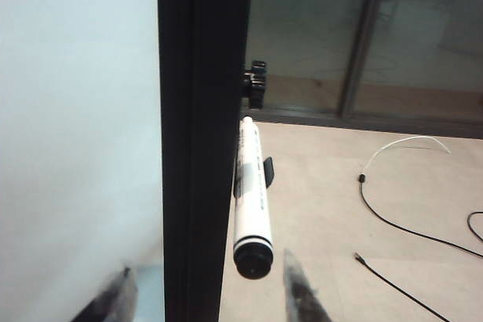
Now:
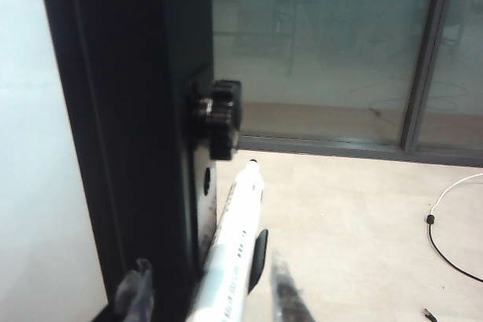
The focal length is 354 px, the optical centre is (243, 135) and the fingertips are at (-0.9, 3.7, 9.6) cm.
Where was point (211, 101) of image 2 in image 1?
[253, 74]
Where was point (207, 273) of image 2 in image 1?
[244, 176]
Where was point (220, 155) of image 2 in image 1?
[256, 106]
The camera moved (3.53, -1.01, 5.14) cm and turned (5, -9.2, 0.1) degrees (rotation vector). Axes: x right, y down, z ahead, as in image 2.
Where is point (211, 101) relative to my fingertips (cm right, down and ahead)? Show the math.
Same point in image 1: (253, 74)
Lens distortion: small
Corrected for the turn = (253, 74) rotated by (-5, 9.2, -0.1) degrees = (310, 105)
Parallax in x = 310 − 211 = 99 px
Pixels from centre = 310 − 243 = 67 px
Depth = (focal length × move right − pixels from centre × move ahead) / parallax = (354 × 3.53 − 67 × 5.14) / 99 = (1249.62 − 344.38) / 99 = 905.24 / 99 = 9.1 cm
Right of the camera = (x − centre x) × depth / focal length = (211 − 243) × 9.1 / 354 = -0.8 cm
Down from the camera = (y − centre y) × depth / focal length = (101 − 135) × 9.1 / 354 = -0.9 cm
From the fingertips = (right, down, depth) − fingertips = (-0.8, -0.9, 9.1) − (-0.9, 3.7, 9.6) = (0.1, -4.6, -0.5) cm
Is that point where the fingertips would close? no
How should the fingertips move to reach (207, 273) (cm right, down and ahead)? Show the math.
Same point in image 1: (244, 176)
Lens distortion: small
Corrected for the turn = (244, 176) rotated by (-5, 9.2, -0.1) degrees = (302, 209)
Parallax in x = 302 − 207 = 95 px
Pixels from centre = 302 − 243 = 59 px
Depth = (focal length × move right − pixels from centre × move ahead) / parallax = (354 × 3.53 − 59 × 5.14) / 95 = (1249.62 − 303.26) / 95 = 946.36 / 95 = 10.0 cm
Right of the camera = (x − centre x) × depth / focal length = (207 − 243) × 10.0 / 354 = -1.0 cm
Down from the camera = (y − centre y) × depth / focal length = (273 − 135) × 10.0 / 354 = 3.9 cm
From the fingertips = (right, down, depth) − fingertips = (-1.0, 3.9, 10.0) − (-0.9, 3.7, 9.6) = (-0.1, 0.2, 0.4) cm
Is that point where the fingertips would close? yes
